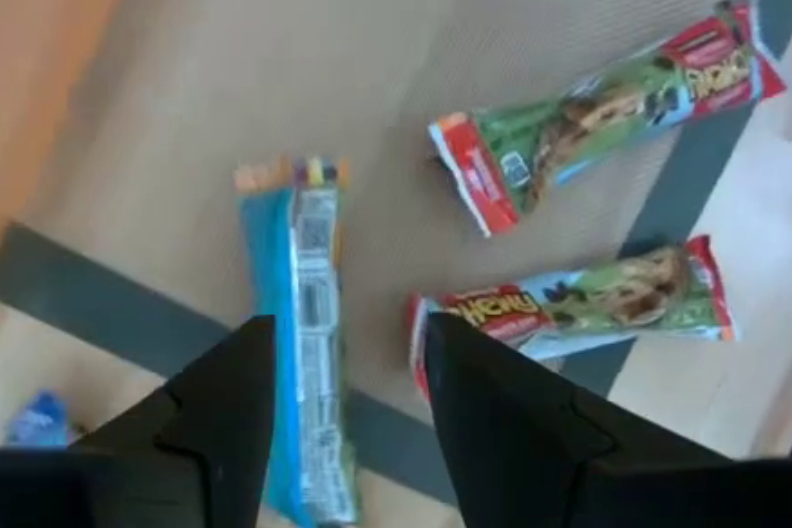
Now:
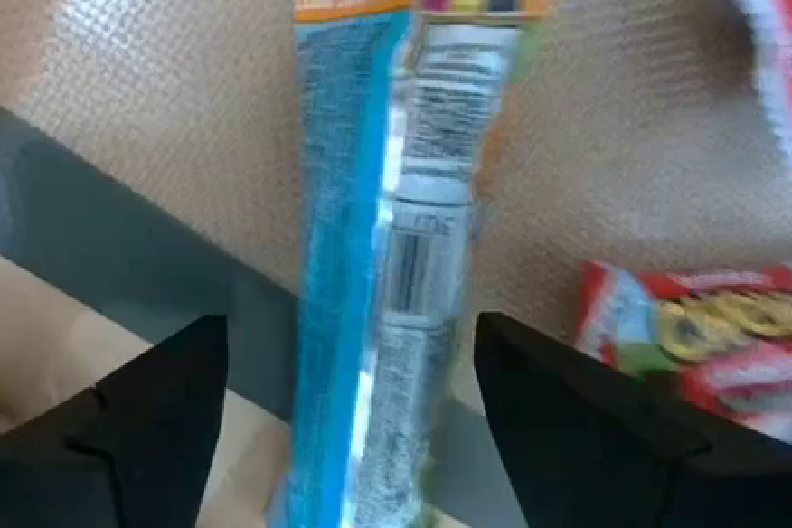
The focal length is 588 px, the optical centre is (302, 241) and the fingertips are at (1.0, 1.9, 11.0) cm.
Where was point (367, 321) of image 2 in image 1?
[294, 336]
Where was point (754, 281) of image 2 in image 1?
[494, 290]
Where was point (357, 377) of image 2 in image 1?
[292, 373]
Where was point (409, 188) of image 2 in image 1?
[303, 264]
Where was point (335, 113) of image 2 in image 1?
[264, 237]
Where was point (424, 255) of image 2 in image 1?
[316, 295]
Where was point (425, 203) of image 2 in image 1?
[312, 270]
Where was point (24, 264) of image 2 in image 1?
[99, 345]
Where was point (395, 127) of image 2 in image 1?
[293, 238]
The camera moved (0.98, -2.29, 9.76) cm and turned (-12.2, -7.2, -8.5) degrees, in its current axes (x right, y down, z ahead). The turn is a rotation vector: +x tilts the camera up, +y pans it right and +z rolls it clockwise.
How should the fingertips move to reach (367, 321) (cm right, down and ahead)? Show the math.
Same point in image 1: (294, 336)
Lens distortion: small
With the camera's turn undone = (294, 336) rotated by (12.2, 7.2, 8.5) degrees = (363, 214)
Disparity in y = 214 − 321 = -107 px
Pixels from centre = 214 − 241 = -27 px
Depth = (focal length × move down − pixels from centre × move ahead) ÷ disparity = (588 × (-2.29) − (-27) × 9.76) ÷ (-107) = (-1346.52 − (-263.52)) ÷ (-107) = -1083 ÷ (-107) = 10.1 cm
Right of the camera = (x − centre x) × depth ÷ focal length = (367 − 302) × 10.1 ÷ 588 = 1.1 cm
Down from the camera = (y − centre y) × depth ÷ focal length = (321 − 241) × 10.1 ÷ 588 = 1.4 cm
Offset = (right, down, depth) − fingertips = (1.1, 1.4, 10.1) − (1.0, 1.9, 11.0) = (0.1, -0.5, -0.9) cm
Between the fingers? yes
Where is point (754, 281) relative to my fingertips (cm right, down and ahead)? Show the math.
Same point in image 1: (494, 290)
Lens distortion: small
With the camera's turn undone = (494, 290) rotated by (12.2, 7.2, 8.5) degrees = (579, 199)
Disparity in x = 579 − 754 = -175 px
Pixels from centre = 579 − 302 = 277 px
Depth = (focal length × move right − pixels from centre × move ahead) ÷ disparity = (588 × 0.98 − 277 × 9.76) ÷ (-175) = (576.24 − 2703.52) ÷ (-175) = -2127.28 ÷ (-175) = 12.2 cm
Right of the camera = (x − centre x) × depth ÷ focal length = (754 − 302) × 12.2 ÷ 588 = 9.4 cm
Down from the camera = (y − centre y) × depth ÷ focal length = (281 − 241) × 12.2 ÷ 588 = 0.8 cm
Offset = (right, down, depth) − fingertips = (9.4, 0.8, 12.2) − (1.0, 1.9, 11.0) = (8.4, -1.1, 1.2) cm
Between the fingers? no
